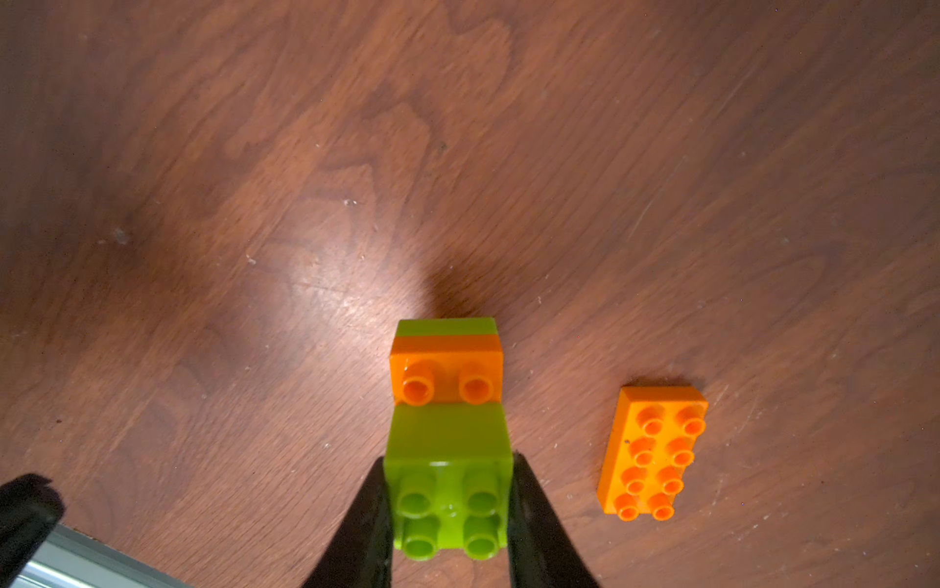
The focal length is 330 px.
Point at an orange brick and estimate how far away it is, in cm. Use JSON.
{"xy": [661, 415], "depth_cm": 13.1}
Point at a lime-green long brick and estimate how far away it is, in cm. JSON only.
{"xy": [448, 456], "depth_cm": 8.1}
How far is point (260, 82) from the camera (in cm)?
9.2
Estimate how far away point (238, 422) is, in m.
0.140
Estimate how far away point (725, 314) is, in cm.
12.6
